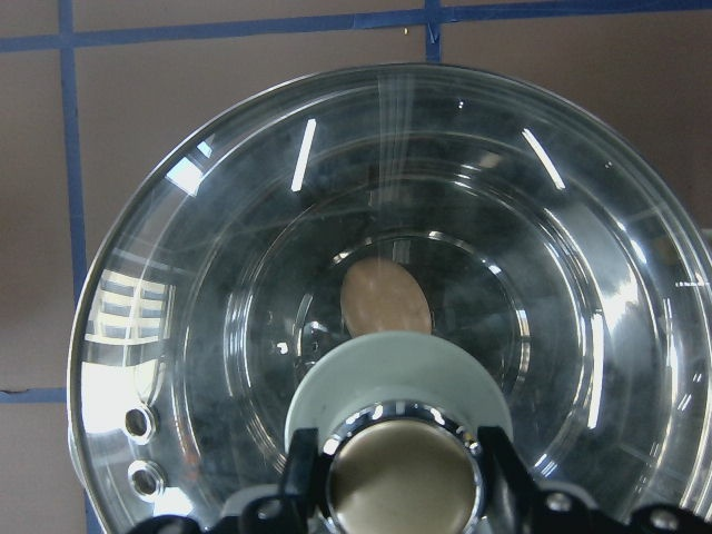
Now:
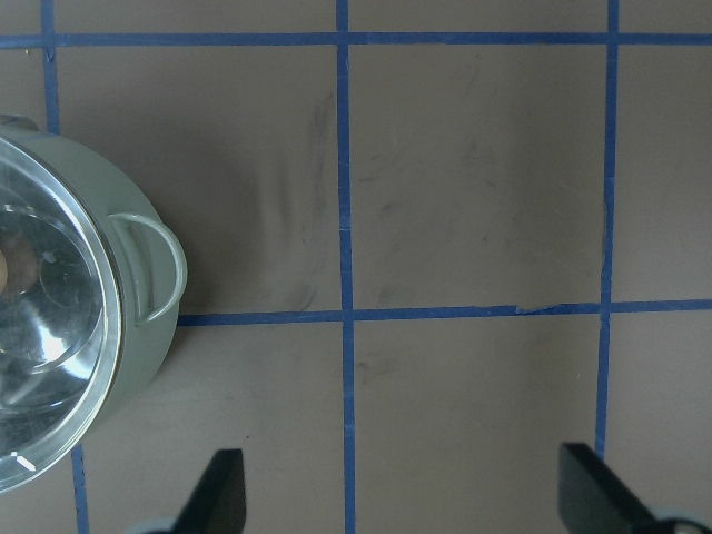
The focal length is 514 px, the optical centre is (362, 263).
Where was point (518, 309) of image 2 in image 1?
out of view
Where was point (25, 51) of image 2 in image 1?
[403, 30]
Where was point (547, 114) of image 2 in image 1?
out of view
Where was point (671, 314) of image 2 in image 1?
out of view
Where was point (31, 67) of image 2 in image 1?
[410, 50]
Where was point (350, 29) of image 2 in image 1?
out of view
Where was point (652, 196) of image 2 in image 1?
out of view
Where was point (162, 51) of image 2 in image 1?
[580, 22]
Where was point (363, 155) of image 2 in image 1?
out of view
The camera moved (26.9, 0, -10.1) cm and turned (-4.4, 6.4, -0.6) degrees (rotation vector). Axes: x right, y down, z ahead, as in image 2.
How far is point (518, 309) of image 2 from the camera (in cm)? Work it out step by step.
In image 1: out of view, so can't triangulate
Estimated depth: about 46.8 cm
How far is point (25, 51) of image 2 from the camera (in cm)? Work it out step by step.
In image 1: (403, 30)
Lens distortion: small
Corrected for the turn = (403, 30) rotated by (4.4, -6.4, 0.6) degrees = (349, -18)
Disparity in x = 349 - 25 = 324 px
Pixels from centre = 349 - 362 = -13 px
Depth = (focal length * move right - pixels from centre * move ahead) / disparity = (514 * 26.9 - (-13) * (-10.1)) / 324 = (13826.6 - 131.3) / 324 = 13695.3 / 324 = 42.3 cm
